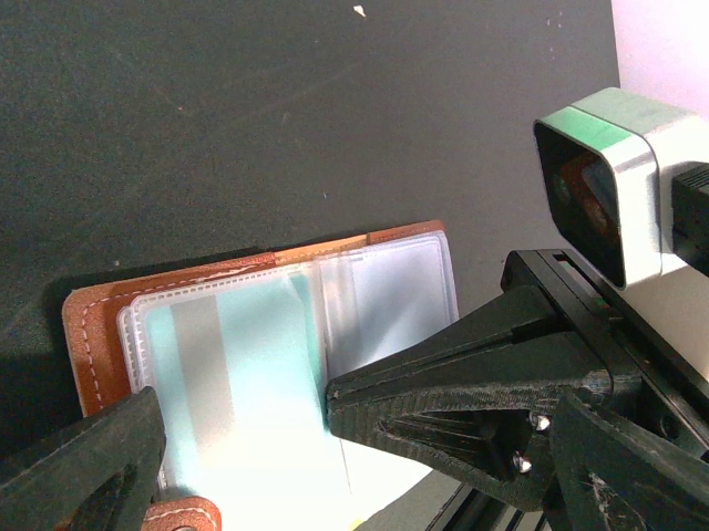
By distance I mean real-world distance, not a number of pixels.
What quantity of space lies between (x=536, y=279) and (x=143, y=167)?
12.9 centimetres

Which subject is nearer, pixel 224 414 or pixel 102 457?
pixel 102 457

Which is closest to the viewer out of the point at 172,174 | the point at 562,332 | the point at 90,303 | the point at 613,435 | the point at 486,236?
the point at 613,435

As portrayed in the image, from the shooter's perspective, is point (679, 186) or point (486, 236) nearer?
point (679, 186)

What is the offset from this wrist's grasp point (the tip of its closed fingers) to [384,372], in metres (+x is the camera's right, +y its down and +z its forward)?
(0.009, 0.000, 0.042)

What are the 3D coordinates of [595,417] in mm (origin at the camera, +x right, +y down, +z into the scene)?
(44, 27, 79)

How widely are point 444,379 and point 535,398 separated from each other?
2.5 centimetres

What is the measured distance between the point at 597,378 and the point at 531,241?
19.4 centimetres

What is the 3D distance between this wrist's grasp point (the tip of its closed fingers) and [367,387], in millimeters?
41

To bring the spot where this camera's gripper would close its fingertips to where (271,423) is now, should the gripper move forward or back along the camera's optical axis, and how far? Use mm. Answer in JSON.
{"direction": "forward", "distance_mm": 29}

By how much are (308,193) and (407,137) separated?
67 mm

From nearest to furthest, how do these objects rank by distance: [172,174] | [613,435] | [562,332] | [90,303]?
[613,435]
[90,303]
[172,174]
[562,332]

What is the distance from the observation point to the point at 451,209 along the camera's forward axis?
0.22 m

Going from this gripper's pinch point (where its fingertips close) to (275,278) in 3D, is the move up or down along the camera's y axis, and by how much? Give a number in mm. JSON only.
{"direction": "up", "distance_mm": 30}

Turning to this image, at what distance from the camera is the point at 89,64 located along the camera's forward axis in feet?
0.33

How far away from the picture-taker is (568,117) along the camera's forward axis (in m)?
0.11

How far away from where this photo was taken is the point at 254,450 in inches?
4.74

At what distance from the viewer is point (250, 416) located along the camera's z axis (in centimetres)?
12.0

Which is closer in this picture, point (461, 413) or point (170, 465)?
point (170, 465)

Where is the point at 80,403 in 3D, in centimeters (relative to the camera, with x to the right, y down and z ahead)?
(-6.2, 3.0, 9.6)

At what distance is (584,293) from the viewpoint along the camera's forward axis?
145mm

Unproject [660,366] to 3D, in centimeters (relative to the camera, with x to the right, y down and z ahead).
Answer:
(8.4, 2.7, 11.8)

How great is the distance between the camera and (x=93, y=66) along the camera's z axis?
101 mm

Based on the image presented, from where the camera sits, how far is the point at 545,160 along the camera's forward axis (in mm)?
126

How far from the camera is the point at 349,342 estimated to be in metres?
0.15

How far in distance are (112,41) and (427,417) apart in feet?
0.45
